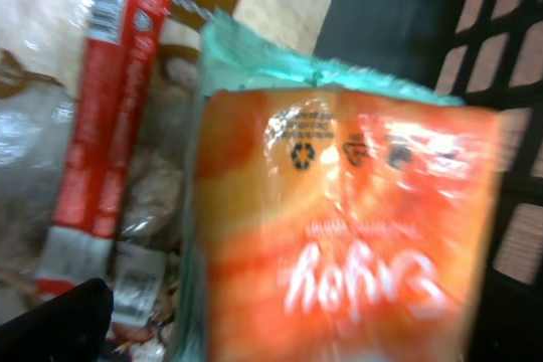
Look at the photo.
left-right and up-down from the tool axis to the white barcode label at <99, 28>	8 cm to the left / 7 cm up
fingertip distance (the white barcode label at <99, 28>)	13 cm
